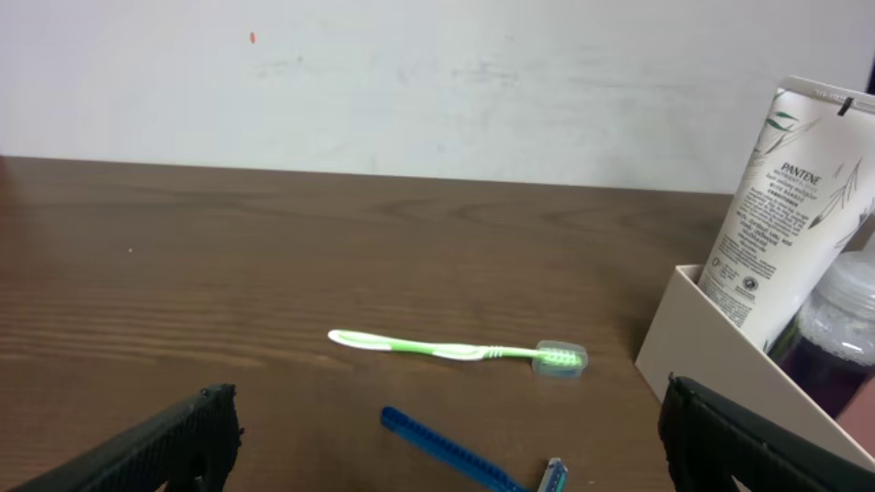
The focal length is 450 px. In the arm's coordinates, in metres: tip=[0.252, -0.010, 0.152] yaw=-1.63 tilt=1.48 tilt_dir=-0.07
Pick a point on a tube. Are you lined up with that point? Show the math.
Tube: at (803, 202)
Going straight down, the gripper lands: below the image
Error right in the image ≈ 0.177 m
Error up in the image ≈ 0.131 m
Image right, in the arm's axes = (cos(yaw), sin(yaw)) = (cos(-1.63), sin(-1.63)) = (-0.059, -0.998)
Image up, in the arm's axes = (-sin(yaw), cos(yaw)) = (0.998, -0.059)
Move = error right * image right + error up * image up = 0.177 * (-0.059, -0.998) + 0.131 * (0.998, -0.059) = (0.120, -0.184) m
New position = tip + move = (0.252, -0.010) + (0.120, -0.184) = (0.372, -0.194) m
Distance to move = sqrt(0.120^2 + (-0.184)^2) = 0.220 m
Lined up (within 0.02 m)? 0.220 >= 0.02, so no
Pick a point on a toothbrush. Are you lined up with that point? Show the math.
Toothbrush: at (561, 357)
Going straight down, the gripper lands: below the image
Error right in the image ≈ 0.099 m
Error up in the image ≈ 0.165 m
Image right, in the arm's axes = (cos(yaw), sin(yaw)) = (cos(-1.63), sin(-1.63)) = (-0.059, -0.998)
Image up, in the arm's axes = (-sin(yaw), cos(yaw)) = (0.998, -0.059)
Move = error right * image right + error up * image up = 0.099 * (-0.059, -0.998) + 0.165 * (0.998, -0.059) = (0.159, -0.109) m
New position = tip + move = (0.252, -0.010) + (0.159, -0.109) = (0.411, -0.119) m
Distance to move = sqrt(0.159^2 + (-0.109)^2) = 0.193 m
Lined up (within 0.02 m)? 0.193 >= 0.02, so no
